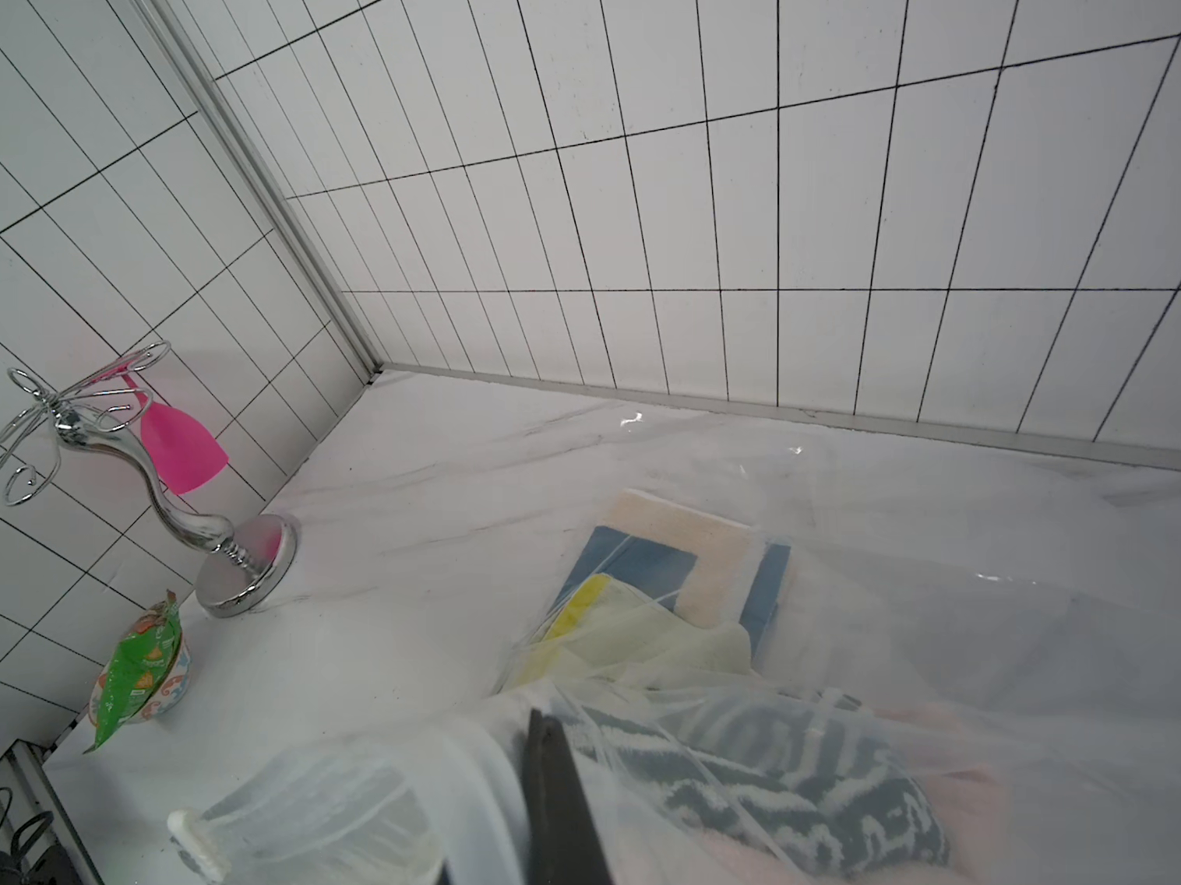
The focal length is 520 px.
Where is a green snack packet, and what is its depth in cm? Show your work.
Location: (134, 673)
Opposite edges: (111, 657), (157, 692)
Size in pixels = sqrt((157 - 111)**2 + (692 - 657)**2) = 58 px
Physical size ~ 5.8 cm
Distance from the camera = focal length * physical size / size in pixels = 520 * 5.8 / 58 = 52.0 cm
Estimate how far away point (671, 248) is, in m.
0.549
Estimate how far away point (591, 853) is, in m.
0.064
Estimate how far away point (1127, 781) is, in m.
0.331
